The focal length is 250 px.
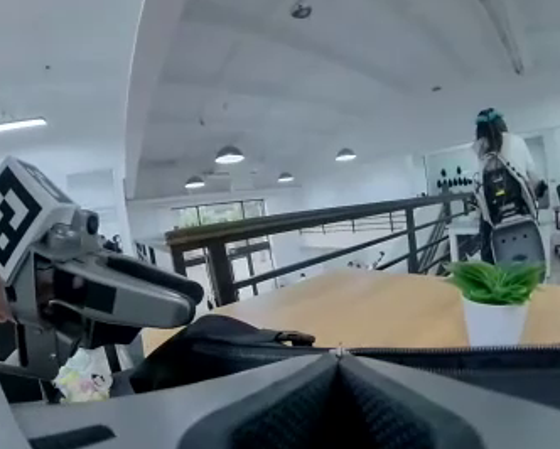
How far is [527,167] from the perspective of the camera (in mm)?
1096

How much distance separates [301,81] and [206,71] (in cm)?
170.7

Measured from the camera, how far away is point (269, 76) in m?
4.263

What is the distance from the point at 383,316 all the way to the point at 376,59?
4785 mm

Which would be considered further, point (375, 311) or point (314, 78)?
point (314, 78)

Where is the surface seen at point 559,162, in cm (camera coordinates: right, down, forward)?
(516.1, -127.5, 298.2)

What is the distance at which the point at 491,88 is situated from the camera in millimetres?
3851

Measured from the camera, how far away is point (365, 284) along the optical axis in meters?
0.782

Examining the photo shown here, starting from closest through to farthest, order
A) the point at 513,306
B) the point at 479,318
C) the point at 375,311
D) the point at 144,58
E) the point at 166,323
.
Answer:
1. the point at 166,323
2. the point at 513,306
3. the point at 479,318
4. the point at 375,311
5. the point at 144,58

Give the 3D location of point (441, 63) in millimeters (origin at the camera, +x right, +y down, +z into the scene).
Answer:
(2866, -3122, 3729)

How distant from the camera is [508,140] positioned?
3.827 feet

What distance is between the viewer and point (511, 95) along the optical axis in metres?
3.536

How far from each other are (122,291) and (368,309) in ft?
1.822

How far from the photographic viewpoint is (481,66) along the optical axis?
359.4cm

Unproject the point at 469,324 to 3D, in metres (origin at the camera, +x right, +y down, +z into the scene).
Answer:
(0.287, 0.158, 0.307)

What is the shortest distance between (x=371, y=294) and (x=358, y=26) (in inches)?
157.22

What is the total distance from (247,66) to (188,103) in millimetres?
1383

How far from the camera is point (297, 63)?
396.0cm

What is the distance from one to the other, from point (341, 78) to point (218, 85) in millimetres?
2265

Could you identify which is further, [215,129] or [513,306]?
[215,129]

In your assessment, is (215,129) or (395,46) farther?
(215,129)

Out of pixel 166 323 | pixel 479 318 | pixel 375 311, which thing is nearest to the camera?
pixel 166 323

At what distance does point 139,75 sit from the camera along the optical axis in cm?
168.4
